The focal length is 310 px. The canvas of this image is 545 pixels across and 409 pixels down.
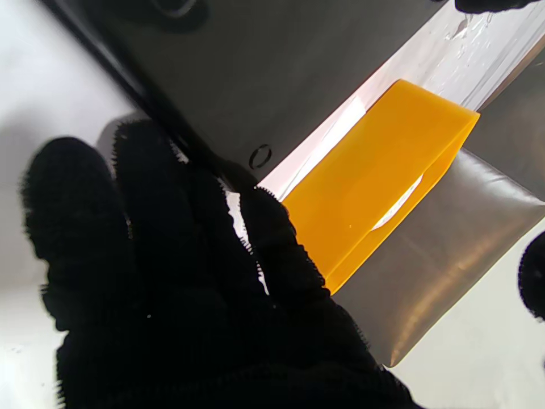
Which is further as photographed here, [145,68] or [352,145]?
[352,145]

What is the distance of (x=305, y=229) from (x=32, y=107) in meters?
0.163

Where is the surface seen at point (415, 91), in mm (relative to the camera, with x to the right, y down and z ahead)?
(102, -81, 223)

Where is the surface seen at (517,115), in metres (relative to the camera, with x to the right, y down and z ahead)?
(0.443, -0.162, 0.563)

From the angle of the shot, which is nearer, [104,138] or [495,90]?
[104,138]

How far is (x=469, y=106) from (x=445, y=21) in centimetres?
34.1

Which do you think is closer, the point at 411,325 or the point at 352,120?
the point at 352,120

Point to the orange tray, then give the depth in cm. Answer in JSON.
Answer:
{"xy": [377, 171], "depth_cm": 20.7}

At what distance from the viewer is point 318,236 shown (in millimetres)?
207

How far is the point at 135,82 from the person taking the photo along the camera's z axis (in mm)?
91

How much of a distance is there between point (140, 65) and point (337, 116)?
14.0cm

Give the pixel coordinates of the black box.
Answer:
[258,85]

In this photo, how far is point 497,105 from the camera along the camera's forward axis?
0.580 metres

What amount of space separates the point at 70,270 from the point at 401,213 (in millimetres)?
279

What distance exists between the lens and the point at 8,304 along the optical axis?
0.375ft

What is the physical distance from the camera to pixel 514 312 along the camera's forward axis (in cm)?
47.8

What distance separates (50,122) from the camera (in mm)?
85

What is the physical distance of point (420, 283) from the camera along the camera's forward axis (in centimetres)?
53.2

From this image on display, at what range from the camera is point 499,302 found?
1.604 feet
